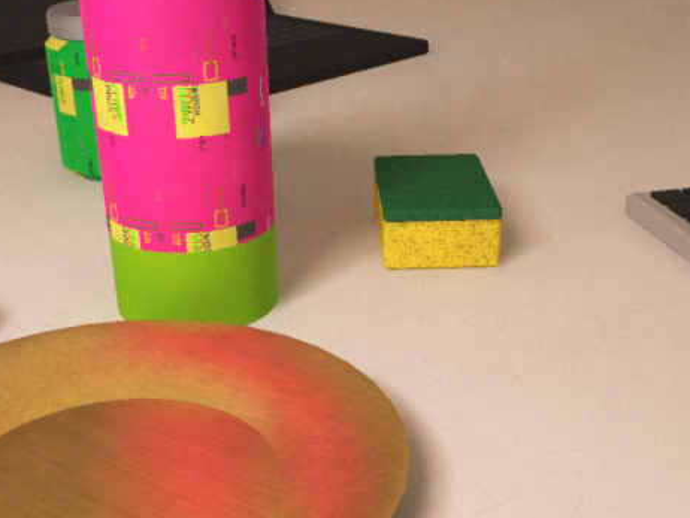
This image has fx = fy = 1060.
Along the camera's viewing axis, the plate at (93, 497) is 0.351 m out.
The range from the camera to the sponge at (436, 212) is 0.519 m.
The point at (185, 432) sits 0.388 m from the camera.
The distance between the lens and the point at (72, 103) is 0.644 m.
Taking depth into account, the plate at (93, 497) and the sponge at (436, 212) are 0.236 m apart.
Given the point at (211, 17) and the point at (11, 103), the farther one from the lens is the point at (11, 103).
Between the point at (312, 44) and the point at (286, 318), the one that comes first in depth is the point at (286, 318).
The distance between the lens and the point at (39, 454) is 0.375 m.
